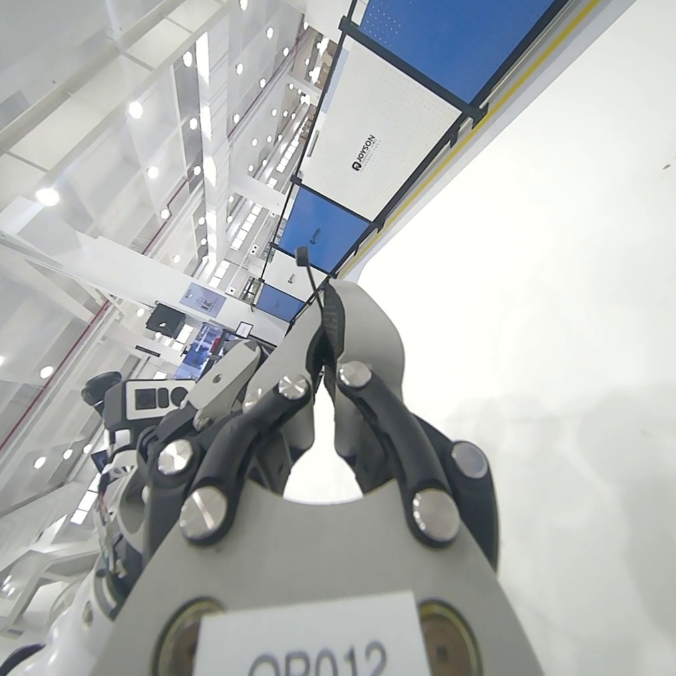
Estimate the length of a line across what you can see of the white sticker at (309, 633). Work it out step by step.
Physical size ≈ 3.4 cm
Opposite edges: (199, 633), (421, 633)
Size in pixels = 421 − 199 = 222 px
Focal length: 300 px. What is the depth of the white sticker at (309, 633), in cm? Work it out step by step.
Distance = focal length × physical size / size in pixels = 300 × 3.4 / 222 = 4.6 cm
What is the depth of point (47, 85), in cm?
365.3
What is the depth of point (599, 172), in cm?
22.4
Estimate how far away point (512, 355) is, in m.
0.225
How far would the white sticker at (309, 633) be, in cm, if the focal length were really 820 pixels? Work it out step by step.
Distance = focal length × physical size / size in pixels = 820 × 3.4 / 222 = 12.6 cm
